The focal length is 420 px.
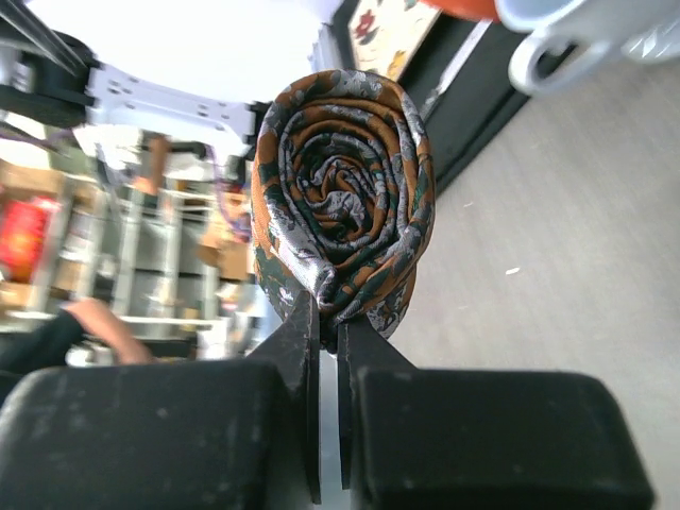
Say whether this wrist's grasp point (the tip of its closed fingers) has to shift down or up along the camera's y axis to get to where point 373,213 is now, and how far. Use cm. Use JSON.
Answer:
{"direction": "up", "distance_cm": 3.1}

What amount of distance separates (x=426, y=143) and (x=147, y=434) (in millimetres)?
119

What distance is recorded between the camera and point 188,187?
4.199 m

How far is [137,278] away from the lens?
12.872 ft

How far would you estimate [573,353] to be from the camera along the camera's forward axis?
0.266 metres

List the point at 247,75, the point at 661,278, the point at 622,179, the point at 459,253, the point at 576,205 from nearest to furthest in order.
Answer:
the point at 661,278, the point at 622,179, the point at 576,205, the point at 459,253, the point at 247,75

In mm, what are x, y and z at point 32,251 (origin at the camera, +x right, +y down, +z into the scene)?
(-2761, -30, 3676)

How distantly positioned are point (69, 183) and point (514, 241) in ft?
15.141

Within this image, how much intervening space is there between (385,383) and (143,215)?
461.1cm

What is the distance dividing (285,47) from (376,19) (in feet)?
1.102

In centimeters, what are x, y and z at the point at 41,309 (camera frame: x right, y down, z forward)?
(-261.3, 48.0, 359.0)

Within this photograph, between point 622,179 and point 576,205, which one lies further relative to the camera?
point 576,205

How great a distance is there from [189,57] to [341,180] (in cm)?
83.1

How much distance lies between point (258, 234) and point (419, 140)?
0.059 m

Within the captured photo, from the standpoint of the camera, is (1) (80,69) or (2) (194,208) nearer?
(1) (80,69)

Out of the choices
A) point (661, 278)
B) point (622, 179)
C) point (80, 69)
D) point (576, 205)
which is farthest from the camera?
point (80, 69)

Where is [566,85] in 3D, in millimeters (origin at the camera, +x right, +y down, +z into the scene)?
(128, -96, 235)

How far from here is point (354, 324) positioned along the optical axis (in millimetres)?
111

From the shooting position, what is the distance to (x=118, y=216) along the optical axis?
4078 mm

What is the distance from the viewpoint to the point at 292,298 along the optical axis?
132 mm

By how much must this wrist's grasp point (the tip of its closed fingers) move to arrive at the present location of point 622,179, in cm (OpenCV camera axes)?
(17.3, -6.4, 10.0)

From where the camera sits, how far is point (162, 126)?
0.532 metres

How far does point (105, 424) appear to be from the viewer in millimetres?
32

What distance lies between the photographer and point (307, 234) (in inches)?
4.79

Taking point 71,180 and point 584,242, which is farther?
point 71,180

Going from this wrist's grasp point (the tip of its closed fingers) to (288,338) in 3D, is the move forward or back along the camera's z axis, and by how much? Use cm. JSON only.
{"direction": "back", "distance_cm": 5.0}

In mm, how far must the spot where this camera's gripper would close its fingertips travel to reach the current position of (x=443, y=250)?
268
